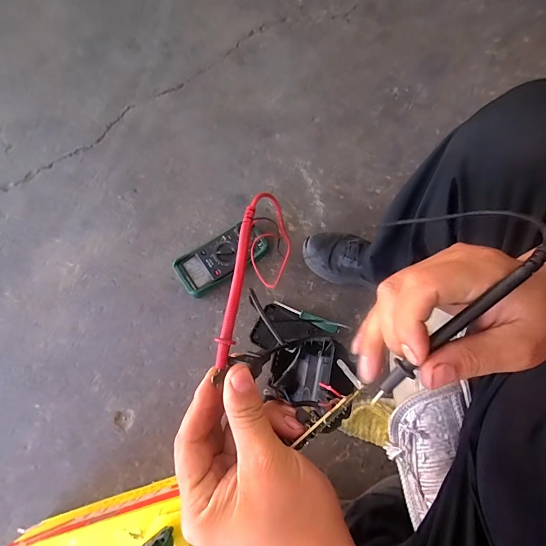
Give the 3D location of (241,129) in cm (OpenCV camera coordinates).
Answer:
(-8.1, -37.1, 90.5)

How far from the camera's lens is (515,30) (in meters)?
0.923

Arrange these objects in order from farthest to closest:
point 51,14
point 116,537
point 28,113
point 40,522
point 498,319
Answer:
1. point 51,14
2. point 28,113
3. point 40,522
4. point 116,537
5. point 498,319

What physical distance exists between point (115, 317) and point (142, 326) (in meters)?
0.065

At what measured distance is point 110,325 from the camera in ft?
2.531

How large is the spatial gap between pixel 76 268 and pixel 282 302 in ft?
1.583

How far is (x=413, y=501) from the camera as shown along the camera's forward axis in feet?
1.600

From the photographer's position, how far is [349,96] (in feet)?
3.016

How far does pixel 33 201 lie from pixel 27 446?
0.552 metres

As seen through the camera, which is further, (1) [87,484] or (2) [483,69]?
(2) [483,69]

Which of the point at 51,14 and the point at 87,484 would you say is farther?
the point at 51,14

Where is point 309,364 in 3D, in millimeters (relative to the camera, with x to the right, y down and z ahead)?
(47, 119, 456)

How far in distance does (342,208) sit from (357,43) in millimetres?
512

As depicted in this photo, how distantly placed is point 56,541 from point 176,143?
810 millimetres

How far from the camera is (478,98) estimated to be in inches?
35.44

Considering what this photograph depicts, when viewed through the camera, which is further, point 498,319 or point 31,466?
point 31,466

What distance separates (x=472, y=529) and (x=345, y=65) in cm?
101.0

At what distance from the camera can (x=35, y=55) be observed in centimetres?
95.3

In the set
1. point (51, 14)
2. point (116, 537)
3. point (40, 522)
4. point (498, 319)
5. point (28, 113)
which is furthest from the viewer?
point (51, 14)

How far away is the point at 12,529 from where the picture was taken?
0.674 meters

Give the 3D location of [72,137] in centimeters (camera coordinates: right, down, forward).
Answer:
(-51.0, -34.4, 89.0)

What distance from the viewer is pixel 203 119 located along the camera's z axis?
89.0cm

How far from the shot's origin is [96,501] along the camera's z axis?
0.676 m
